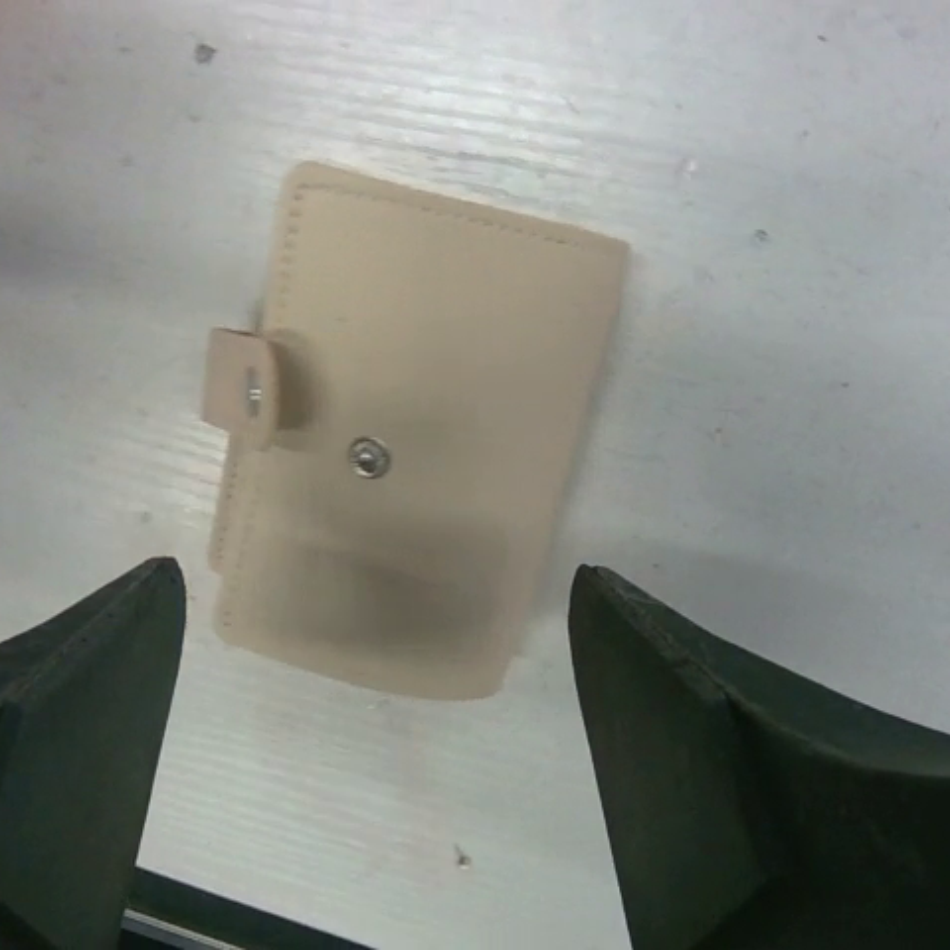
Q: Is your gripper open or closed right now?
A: It is open.
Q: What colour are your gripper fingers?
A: My gripper fingers are a very dark, blackish green.
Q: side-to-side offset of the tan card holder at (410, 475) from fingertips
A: right by 0.008 meters
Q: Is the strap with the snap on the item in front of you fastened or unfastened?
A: The strap is unfastened, with its snap undone.
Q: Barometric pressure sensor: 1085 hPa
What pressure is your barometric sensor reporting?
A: My barometric sensor is reporting 1085 hPa.
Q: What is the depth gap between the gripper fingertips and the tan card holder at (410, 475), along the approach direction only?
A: 0.046 meters
